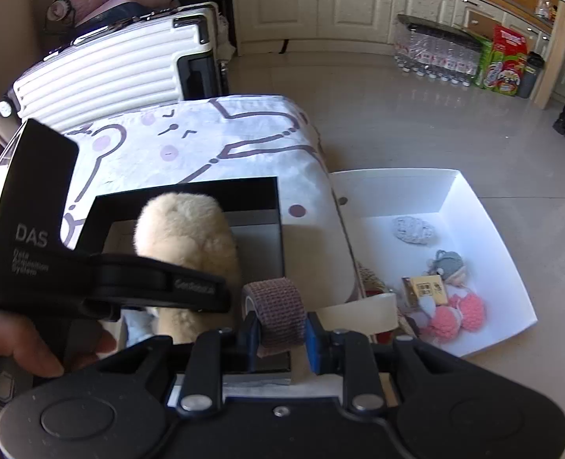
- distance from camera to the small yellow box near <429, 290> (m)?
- 0.421 m
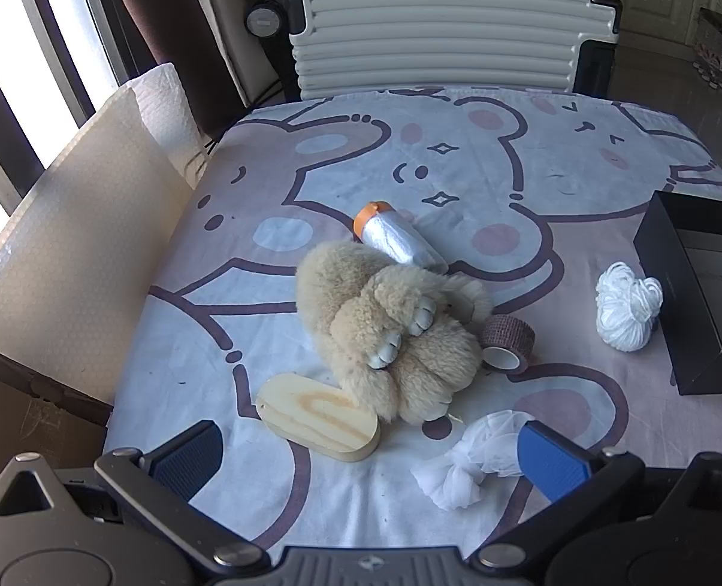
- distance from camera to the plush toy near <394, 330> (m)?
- 0.290 m
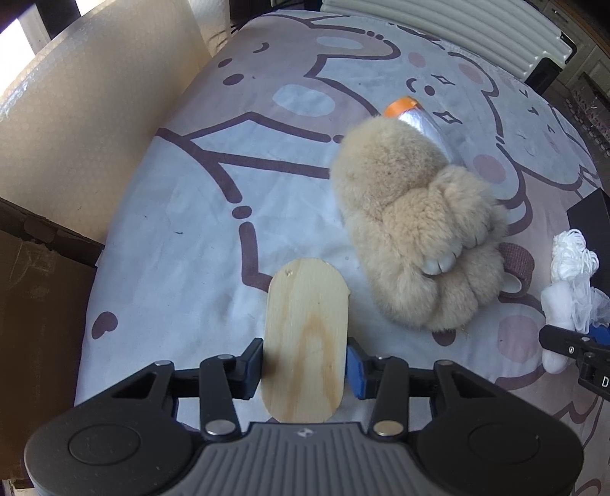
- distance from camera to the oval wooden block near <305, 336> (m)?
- 0.139 m
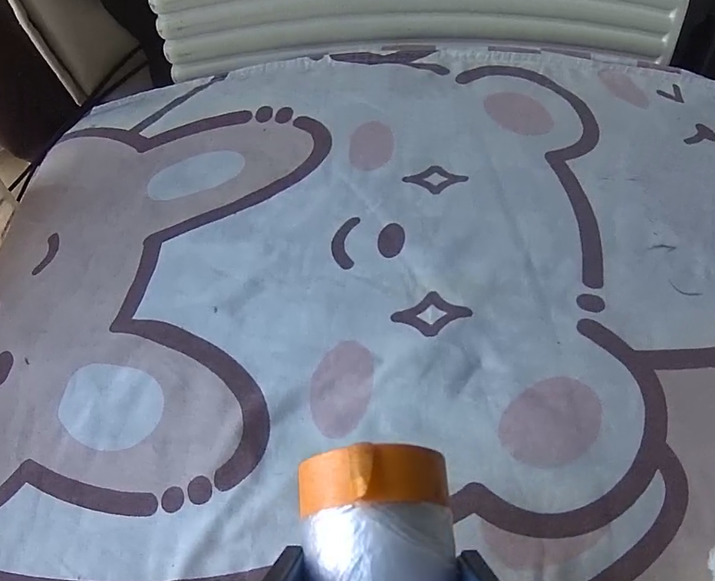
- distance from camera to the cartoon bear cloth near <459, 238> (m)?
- 0.306 m
